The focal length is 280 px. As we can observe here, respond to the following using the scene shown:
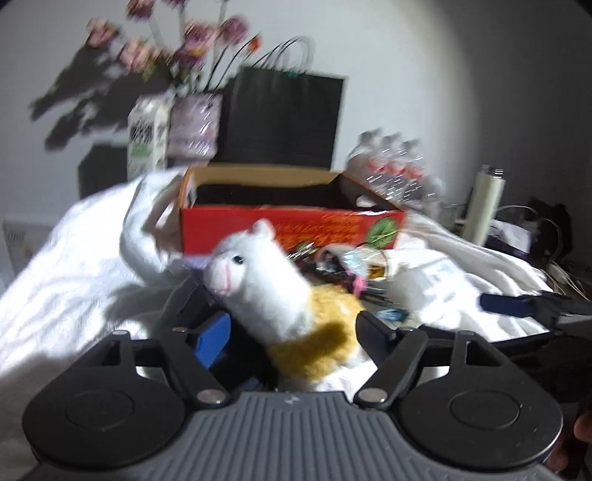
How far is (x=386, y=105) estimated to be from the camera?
0.66m

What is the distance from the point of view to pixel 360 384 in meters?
0.19

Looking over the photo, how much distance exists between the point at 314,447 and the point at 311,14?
813mm

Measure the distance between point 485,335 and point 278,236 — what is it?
27.9 cm

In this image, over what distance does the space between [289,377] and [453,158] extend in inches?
33.51

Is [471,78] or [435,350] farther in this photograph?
[471,78]

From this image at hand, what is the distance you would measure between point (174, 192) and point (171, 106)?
272 millimetres

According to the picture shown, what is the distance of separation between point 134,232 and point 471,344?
1.250 ft

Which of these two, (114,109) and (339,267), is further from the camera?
(114,109)

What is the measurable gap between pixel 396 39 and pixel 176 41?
0.60 metres

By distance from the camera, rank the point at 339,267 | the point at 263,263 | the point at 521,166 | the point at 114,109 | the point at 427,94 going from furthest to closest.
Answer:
the point at 521,166 → the point at 427,94 → the point at 114,109 → the point at 339,267 → the point at 263,263

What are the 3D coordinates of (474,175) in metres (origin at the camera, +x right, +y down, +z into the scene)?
(0.615, -0.245, 0.767)

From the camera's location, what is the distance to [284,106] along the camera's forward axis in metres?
0.56

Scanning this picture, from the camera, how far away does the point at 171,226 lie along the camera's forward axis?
372mm

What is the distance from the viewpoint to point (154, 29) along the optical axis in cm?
48.7

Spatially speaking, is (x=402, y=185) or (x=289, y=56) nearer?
(x=289, y=56)

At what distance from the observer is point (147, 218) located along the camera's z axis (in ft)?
1.18

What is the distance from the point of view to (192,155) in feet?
1.86

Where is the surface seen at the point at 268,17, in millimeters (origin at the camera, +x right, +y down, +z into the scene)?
(-63, -592, 527)

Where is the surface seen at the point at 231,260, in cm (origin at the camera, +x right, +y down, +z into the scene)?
(-3.6, 0.7, 16.0)

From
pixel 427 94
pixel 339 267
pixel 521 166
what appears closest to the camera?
pixel 339 267

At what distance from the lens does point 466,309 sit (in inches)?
10.39

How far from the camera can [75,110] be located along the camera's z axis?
0.56m
